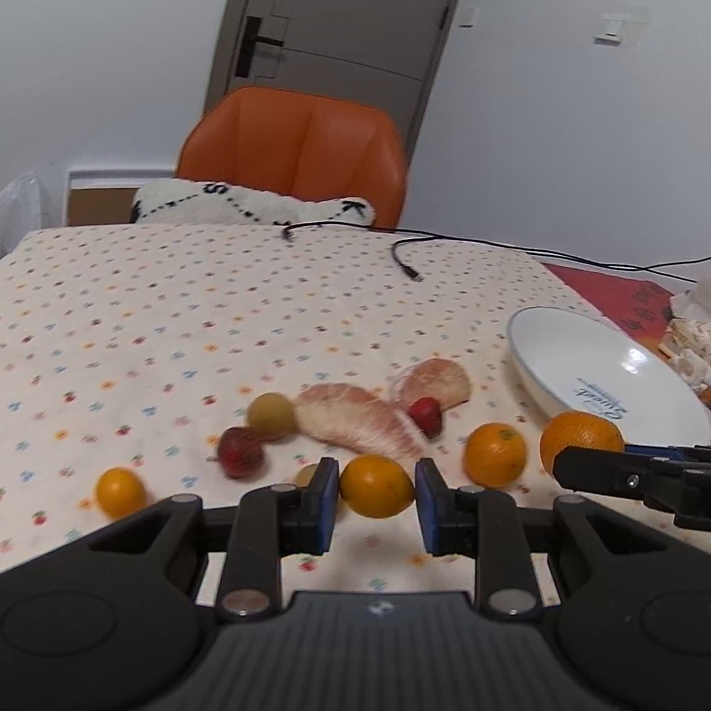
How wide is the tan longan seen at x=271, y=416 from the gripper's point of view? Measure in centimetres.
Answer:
2.8 centimetres.
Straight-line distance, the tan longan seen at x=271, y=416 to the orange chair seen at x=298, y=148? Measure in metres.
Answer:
0.828 metres.
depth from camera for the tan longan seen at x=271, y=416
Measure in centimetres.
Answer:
24.2 centimetres.
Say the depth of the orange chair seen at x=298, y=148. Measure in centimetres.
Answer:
89.9 centimetres.
